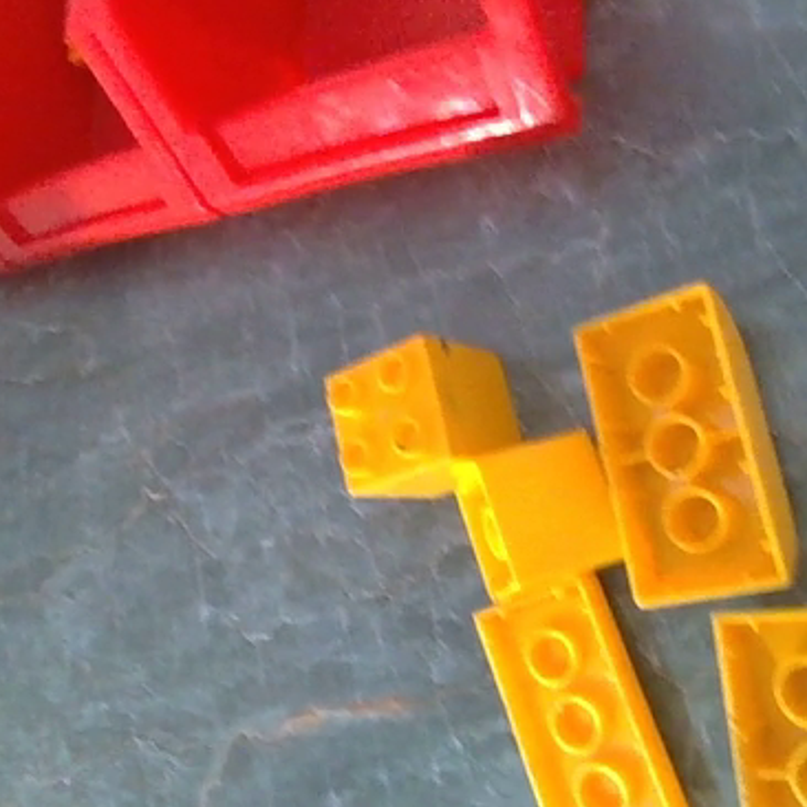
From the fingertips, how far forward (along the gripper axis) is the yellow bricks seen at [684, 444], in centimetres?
9.5 cm
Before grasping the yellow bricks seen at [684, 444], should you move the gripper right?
yes
